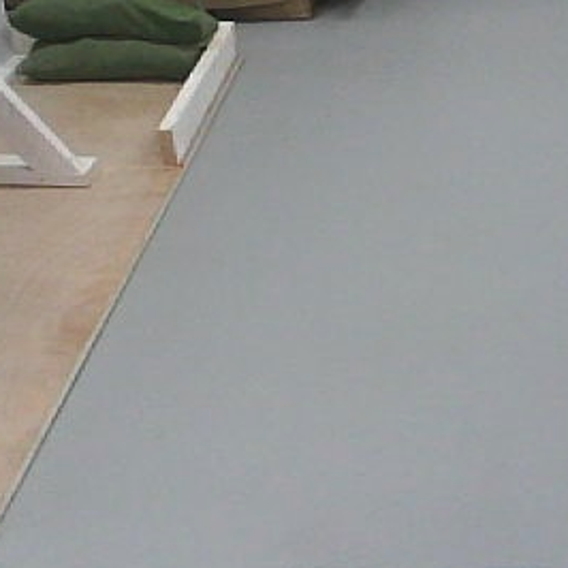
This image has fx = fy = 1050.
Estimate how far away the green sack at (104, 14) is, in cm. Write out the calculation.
Real size ≈ 48.1 cm
Endpoints: (11, 11), (214, 19)
Apparent size = √((214 − 11)² + (19 − 11)²) = 203 px
Depth = focal length × real size / apparent size = 1050 × 48.1 / 203 = 248.8 cm
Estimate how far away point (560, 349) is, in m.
1.699
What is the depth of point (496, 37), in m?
2.851
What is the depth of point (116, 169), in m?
2.221
